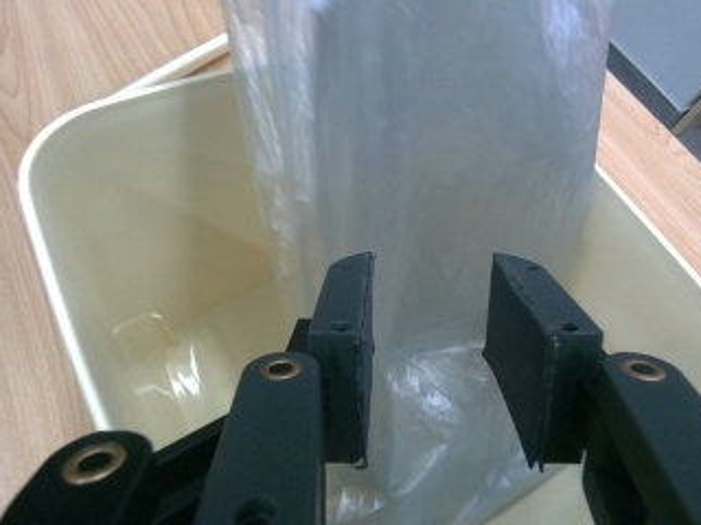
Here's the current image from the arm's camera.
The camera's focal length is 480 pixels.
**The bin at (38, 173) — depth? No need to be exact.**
About 13 centimeters.

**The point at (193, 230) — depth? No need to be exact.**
About 20 centimeters.

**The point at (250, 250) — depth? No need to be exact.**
About 23 centimeters.

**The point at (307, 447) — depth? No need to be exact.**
About 5 centimeters.

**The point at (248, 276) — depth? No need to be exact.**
About 25 centimeters.

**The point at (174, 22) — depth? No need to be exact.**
About 37 centimeters.

